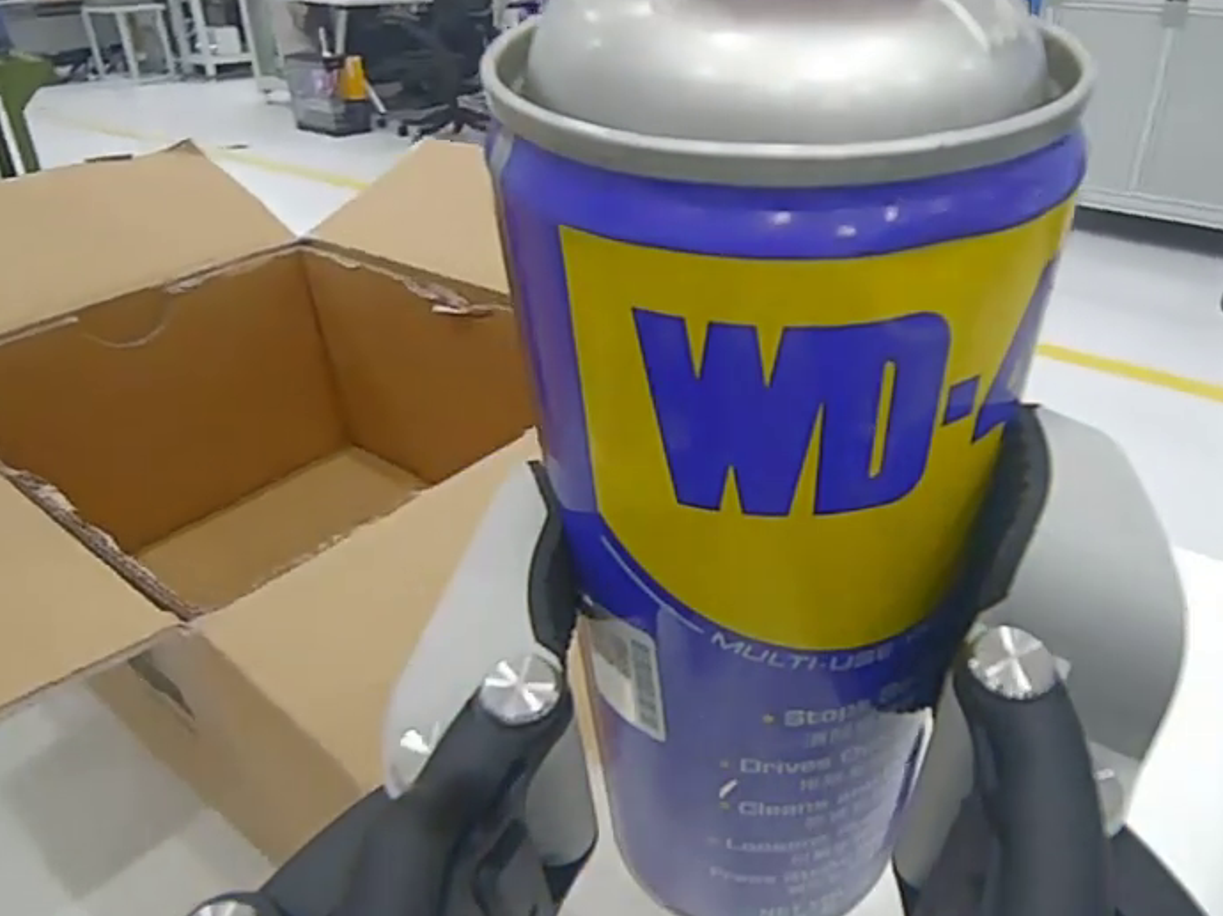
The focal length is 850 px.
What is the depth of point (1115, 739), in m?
0.085
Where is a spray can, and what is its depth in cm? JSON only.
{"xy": [789, 155], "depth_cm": 6.7}
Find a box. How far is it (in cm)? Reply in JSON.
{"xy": [190, 452], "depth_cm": 52.7}
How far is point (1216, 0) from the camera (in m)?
2.755
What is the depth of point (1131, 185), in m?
3.125
